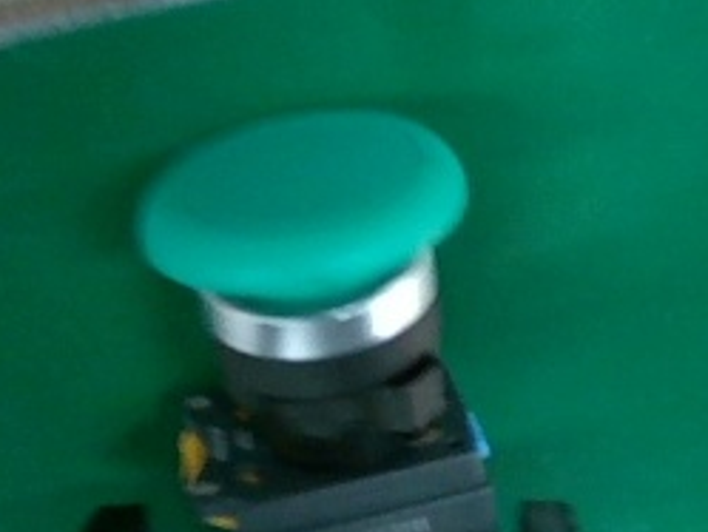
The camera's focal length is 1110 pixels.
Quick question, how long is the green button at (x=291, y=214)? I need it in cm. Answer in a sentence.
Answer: End to end, the green button at (x=291, y=214) spans about 4.3 centimeters.
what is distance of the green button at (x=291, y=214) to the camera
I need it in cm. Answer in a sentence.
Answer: The green button at (x=291, y=214) has a depth from the camera of 14.1 centimeters.
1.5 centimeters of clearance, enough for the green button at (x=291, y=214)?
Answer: nope
